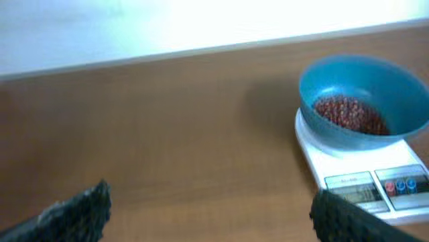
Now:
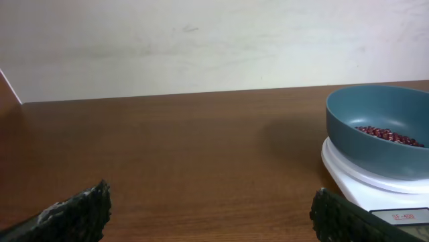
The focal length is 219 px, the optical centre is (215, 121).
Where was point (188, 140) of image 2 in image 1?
[173, 112]
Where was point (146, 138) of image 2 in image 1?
[134, 112]
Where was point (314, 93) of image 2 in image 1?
[296, 46]
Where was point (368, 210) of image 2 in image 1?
[323, 178]
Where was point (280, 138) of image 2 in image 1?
[259, 104]
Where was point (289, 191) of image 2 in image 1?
[263, 159]
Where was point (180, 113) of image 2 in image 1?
[163, 79]
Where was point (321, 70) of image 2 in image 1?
[305, 19]
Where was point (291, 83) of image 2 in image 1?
[274, 33]
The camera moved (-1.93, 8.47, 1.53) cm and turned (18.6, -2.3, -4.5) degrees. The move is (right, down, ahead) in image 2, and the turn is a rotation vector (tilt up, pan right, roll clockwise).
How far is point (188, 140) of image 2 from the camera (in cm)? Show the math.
Same point in image 1: (173, 112)
Lens distortion: small
Corrected for the turn = (173, 112) rotated by (-18.6, 2.3, 4.5) degrees = (179, 181)
Disparity in y = 181 − 140 = 41 px
Pixels from centre = 181 − 121 = 60 px
Depth = (focal length × move down − pixels from centre × move ahead) / disparity = (219 × 8.47 − 60 × 1.53) / 41 = (1854.93 − 91.8) / 41 = 1763.13 / 41 = 43.0 cm
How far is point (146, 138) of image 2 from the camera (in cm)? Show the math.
Same point in image 1: (134, 112)
Lens distortion: small
Corrected for the turn = (134, 112) rotated by (-18.6, 2.3, 4.5) degrees = (139, 178)
Disparity in y = 178 − 138 = 40 px
Pixels from centre = 178 − 121 = 57 px
Depth = (focal length × move down − pixels from centre × move ahead) / disparity = (219 × 8.47 − 57 × 1.53) / 40 = (1854.93 − 87.21) / 40 = 1767.72 / 40 = 44.2 cm
